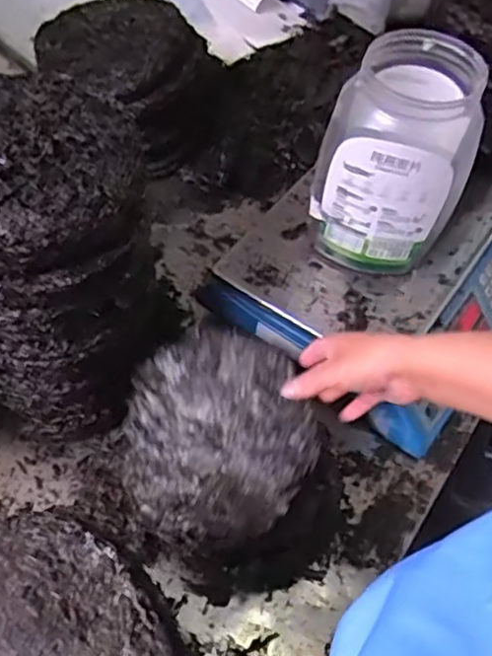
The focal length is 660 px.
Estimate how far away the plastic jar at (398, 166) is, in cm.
66.6
